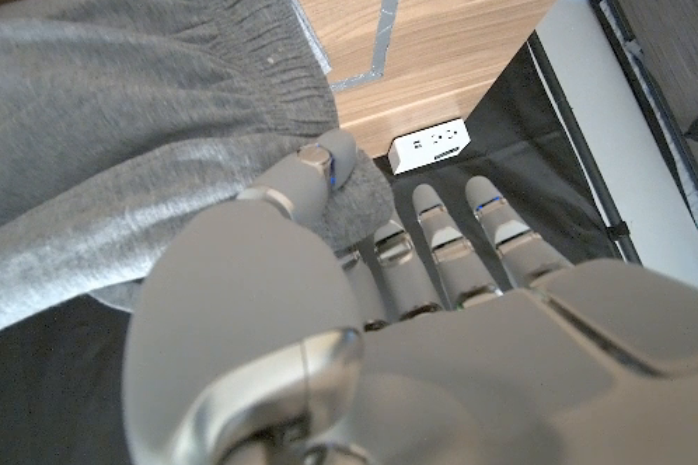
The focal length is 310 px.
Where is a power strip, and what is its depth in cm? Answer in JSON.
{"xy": [428, 140], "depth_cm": 57.9}
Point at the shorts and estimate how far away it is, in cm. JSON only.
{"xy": [53, 130], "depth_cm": 13.1}
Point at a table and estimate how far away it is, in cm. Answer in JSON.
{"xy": [446, 46], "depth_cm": 38.0}
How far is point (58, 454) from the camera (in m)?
0.579
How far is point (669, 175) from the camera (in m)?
1.237
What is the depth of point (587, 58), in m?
1.301
